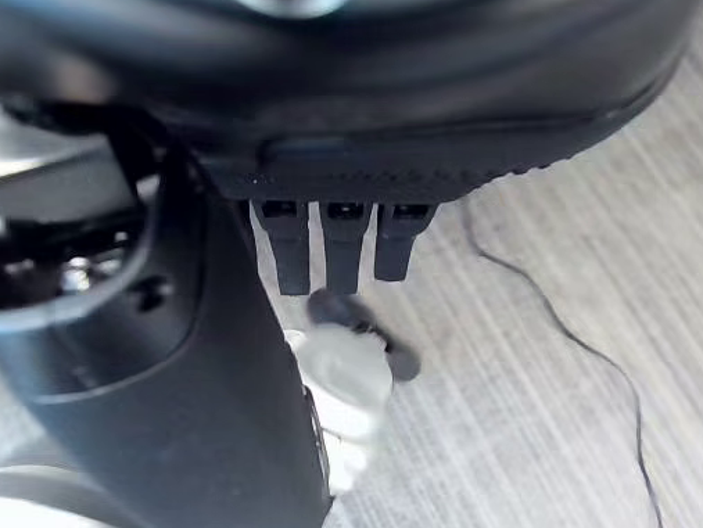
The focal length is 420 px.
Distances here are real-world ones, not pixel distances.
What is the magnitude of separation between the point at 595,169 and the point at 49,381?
2.895ft

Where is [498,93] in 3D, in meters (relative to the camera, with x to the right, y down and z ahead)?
(0.018, -0.021, 0.053)

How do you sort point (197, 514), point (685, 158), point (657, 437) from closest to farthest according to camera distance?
point (197, 514) < point (657, 437) < point (685, 158)

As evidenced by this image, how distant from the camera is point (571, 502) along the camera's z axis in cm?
61.4

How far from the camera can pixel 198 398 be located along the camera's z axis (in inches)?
2.46

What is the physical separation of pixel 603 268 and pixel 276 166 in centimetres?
78.0

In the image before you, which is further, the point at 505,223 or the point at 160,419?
the point at 505,223

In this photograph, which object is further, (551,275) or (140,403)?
(551,275)

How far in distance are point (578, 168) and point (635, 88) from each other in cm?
81.6

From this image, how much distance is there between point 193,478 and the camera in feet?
0.23

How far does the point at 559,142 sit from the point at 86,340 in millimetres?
70

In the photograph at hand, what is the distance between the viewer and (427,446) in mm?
626

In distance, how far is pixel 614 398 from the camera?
65.5cm

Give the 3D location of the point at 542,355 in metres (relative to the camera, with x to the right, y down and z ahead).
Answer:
(0.303, 0.145, 0.668)

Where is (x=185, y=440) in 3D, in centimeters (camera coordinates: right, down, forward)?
(-2.6, 2.8, 6.5)

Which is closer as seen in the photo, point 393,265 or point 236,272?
point 236,272

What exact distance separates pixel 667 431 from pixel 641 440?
0.04 meters

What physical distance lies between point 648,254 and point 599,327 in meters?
0.16

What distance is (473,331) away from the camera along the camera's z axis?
67.5cm

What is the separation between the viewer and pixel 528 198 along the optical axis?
2.446ft

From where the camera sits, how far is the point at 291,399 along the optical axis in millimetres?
83

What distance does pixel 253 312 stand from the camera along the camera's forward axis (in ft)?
0.23

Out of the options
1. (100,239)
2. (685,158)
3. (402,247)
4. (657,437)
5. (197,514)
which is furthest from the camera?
(685,158)
